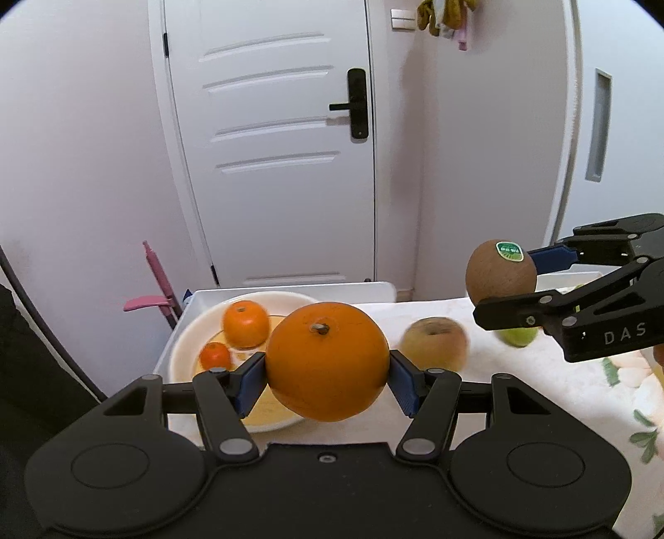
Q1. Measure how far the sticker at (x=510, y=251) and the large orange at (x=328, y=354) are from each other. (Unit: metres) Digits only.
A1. 0.131

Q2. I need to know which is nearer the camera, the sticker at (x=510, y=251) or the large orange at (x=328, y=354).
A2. large orange

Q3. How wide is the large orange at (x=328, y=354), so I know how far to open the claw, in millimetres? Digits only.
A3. 54

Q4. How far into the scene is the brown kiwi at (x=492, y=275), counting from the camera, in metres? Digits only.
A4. 0.161

